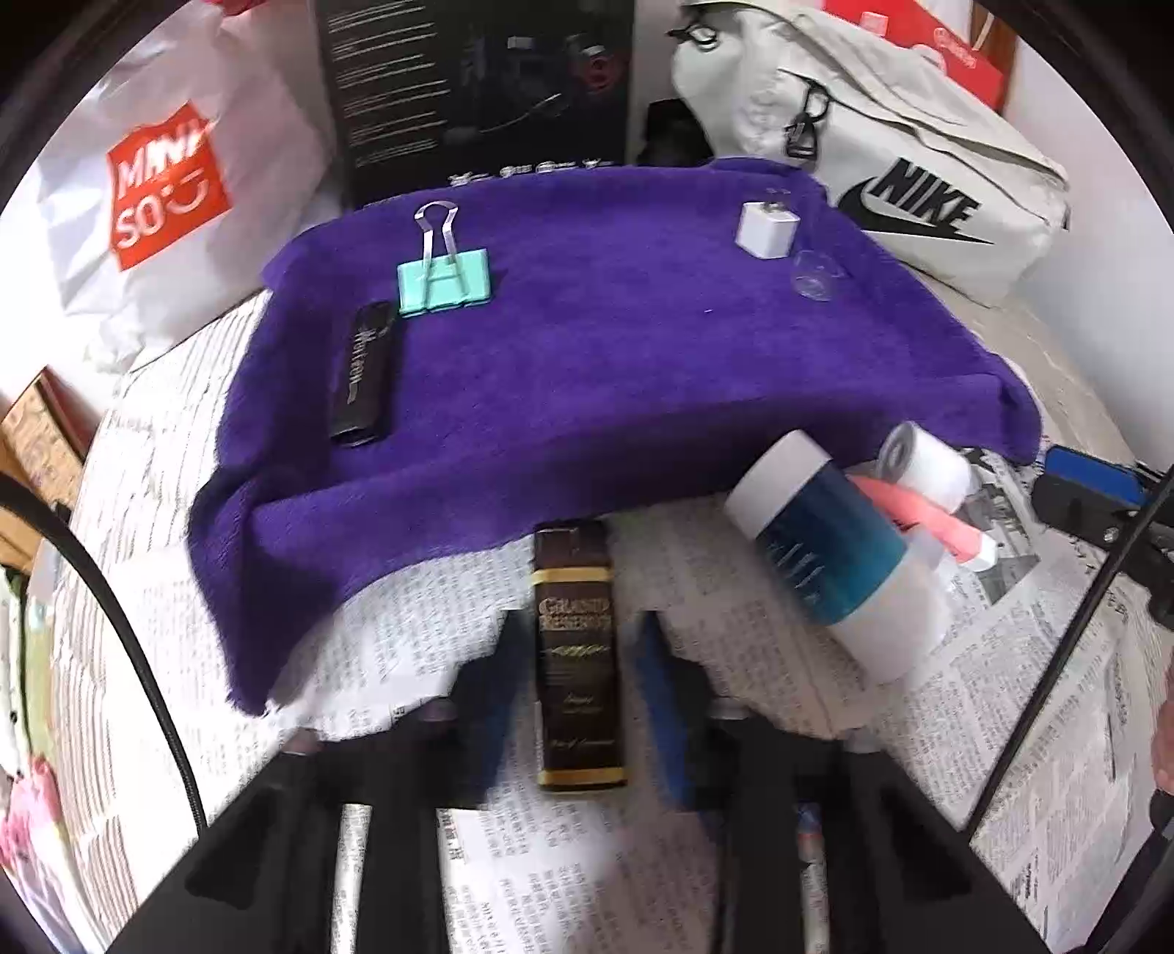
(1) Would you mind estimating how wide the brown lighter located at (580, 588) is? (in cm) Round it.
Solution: Roughly 2 centimeters
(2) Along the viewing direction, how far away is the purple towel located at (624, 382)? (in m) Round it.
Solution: Roughly 0.17 meters
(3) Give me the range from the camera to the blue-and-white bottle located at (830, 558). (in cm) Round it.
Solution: Roughly 11 centimeters
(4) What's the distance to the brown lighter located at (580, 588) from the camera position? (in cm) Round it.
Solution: Roughly 12 centimeters
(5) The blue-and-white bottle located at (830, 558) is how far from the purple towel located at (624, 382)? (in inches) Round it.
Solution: Roughly 4 inches
